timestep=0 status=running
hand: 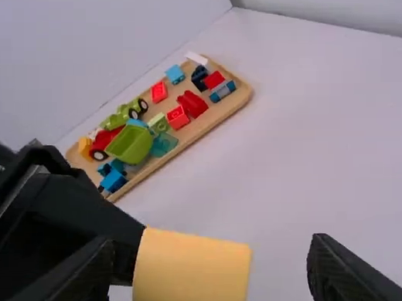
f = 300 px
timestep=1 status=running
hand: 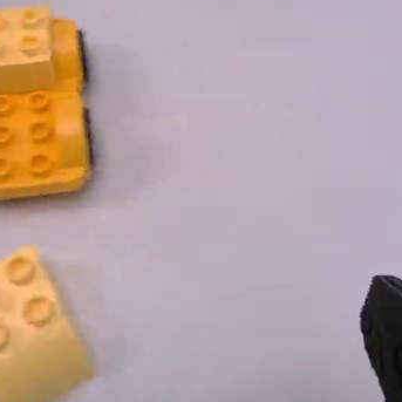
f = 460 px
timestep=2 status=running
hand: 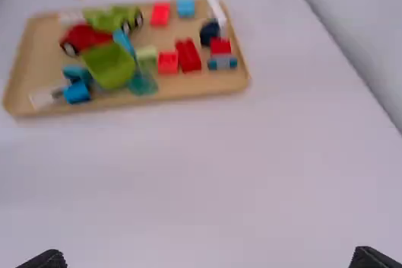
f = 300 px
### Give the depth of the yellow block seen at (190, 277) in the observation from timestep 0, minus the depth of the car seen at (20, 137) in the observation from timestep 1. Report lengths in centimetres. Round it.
-11 centimetres

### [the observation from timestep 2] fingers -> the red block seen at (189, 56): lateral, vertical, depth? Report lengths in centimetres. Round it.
left by 3 centimetres, up by 1 centimetre and forward by 43 centimetres

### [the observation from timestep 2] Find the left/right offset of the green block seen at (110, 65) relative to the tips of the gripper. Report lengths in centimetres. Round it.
left by 16 centimetres

